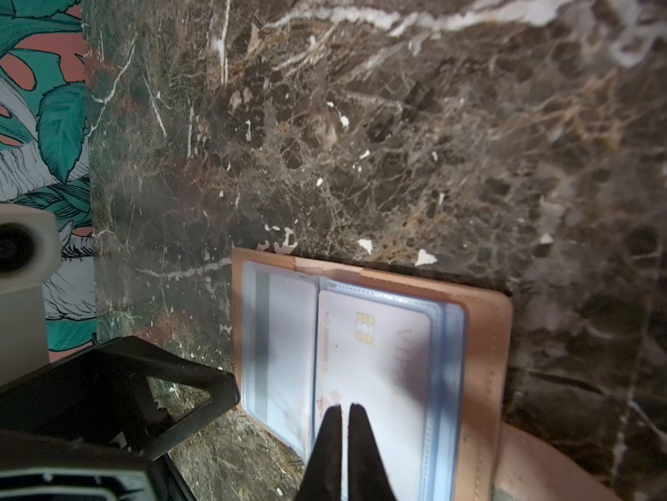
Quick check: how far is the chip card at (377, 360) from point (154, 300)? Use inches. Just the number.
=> 11.8
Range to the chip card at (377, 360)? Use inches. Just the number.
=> 4.4
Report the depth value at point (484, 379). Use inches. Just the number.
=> 3.5
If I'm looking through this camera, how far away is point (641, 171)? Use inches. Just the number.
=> 2.7
